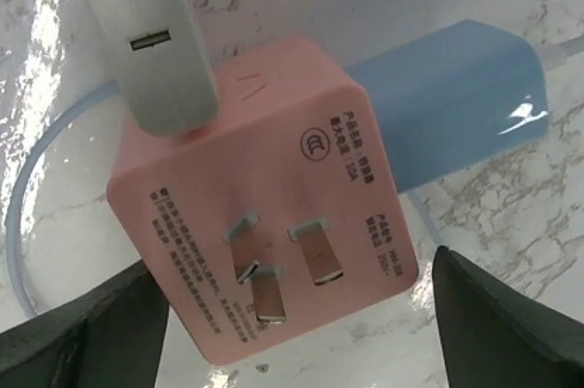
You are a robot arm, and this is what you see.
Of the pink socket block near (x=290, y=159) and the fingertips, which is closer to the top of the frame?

The pink socket block near (x=290, y=159) is closer to the top edge than the fingertips.

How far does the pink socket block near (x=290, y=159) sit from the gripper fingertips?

That's about 1.7 inches.

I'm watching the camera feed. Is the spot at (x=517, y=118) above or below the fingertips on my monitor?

The spot at (x=517, y=118) appears above the fingertips in the picture.

